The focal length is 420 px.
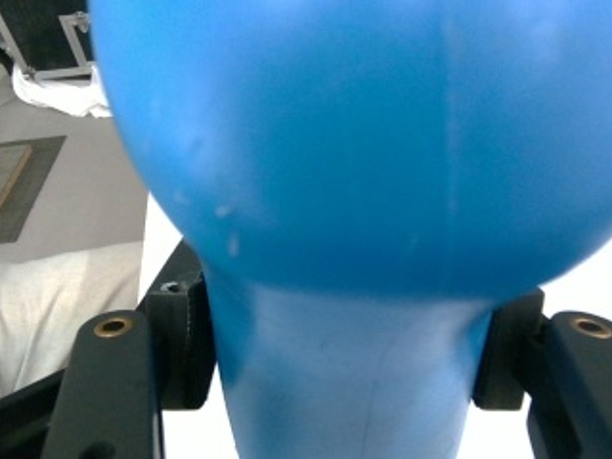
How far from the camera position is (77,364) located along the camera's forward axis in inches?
2.34

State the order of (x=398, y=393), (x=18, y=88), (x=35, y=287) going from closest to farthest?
1. (x=398, y=393)
2. (x=35, y=287)
3. (x=18, y=88)

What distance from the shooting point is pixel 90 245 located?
1184mm

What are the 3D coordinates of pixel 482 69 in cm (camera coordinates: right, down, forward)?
(1.6, -1.5, 3.9)

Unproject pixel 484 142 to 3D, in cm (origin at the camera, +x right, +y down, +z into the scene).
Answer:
(1.7, -0.8, 4.1)

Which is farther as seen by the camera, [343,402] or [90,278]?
[90,278]

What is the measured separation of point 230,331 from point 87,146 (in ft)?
5.69

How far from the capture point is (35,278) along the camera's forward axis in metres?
0.43

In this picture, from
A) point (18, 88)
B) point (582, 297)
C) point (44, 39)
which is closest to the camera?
point (582, 297)

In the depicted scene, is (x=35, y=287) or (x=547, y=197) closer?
(x=547, y=197)

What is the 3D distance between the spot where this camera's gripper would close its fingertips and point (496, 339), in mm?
49

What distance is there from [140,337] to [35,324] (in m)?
0.43

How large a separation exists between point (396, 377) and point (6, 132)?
2.05 m

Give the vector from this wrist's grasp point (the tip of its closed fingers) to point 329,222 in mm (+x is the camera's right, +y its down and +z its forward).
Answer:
(-1, -7, -68)

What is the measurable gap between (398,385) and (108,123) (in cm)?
185.6

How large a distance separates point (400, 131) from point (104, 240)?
1307 mm

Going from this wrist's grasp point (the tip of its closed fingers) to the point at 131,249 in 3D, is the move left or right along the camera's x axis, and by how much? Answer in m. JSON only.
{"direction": "left", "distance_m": 0.211}

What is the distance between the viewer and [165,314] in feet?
0.24

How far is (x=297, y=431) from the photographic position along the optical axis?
0.248 ft

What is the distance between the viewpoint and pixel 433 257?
4.7 cm

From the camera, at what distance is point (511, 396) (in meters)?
0.08

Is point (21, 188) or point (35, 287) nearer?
point (35, 287)

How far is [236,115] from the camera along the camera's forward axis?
40mm

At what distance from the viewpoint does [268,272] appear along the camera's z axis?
1.94 inches

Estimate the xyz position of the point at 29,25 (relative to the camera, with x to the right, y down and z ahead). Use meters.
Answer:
(-1.098, -0.810, 1.586)

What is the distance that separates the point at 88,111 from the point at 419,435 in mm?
1965

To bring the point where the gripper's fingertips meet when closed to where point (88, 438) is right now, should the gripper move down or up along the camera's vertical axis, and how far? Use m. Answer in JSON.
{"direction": "down", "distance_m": 0.018}
